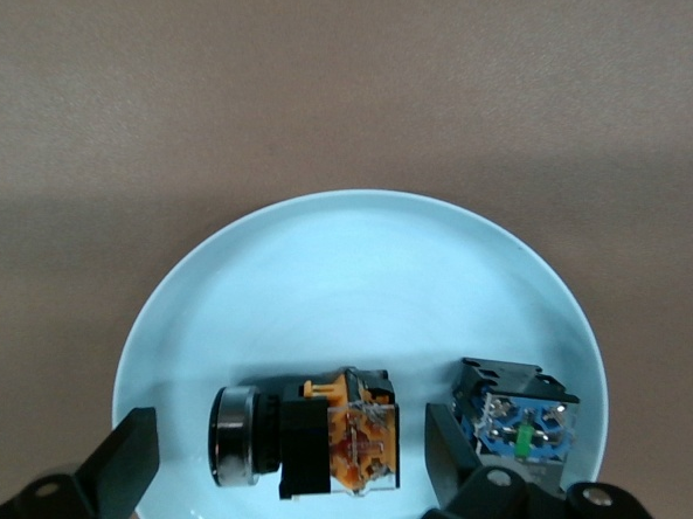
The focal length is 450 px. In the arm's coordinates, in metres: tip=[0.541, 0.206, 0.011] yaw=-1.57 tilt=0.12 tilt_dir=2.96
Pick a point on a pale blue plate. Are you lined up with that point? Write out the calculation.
Pale blue plate: at (403, 284)
Spot straight below the gripper: (294, 414)
Gap right in the picture ≈ 0.041 m
Gap up in the picture ≈ 0.043 m
Picture right, in the arm's axes = (cos(yaw), sin(yaw)) = (cos(-1.57), sin(-1.57)) = (0.001, -1.000)
Picture up, in the arm's axes = (-sin(yaw), cos(yaw)) = (1.000, 0.001)
Move = gap right * picture right + gap up * picture up = 0.041 * (0.001, -1.000) + 0.043 * (1.000, 0.001) = (0.043, -0.041) m
Target = tip + move = (0.541, 0.206) + (0.043, -0.041) = (0.584, 0.165) m
Distance to move = sqrt(0.043^2 + (-0.041)^2) = 0.059 m
Lined up (within 0.02 m)? 0.059 >= 0.02, so no
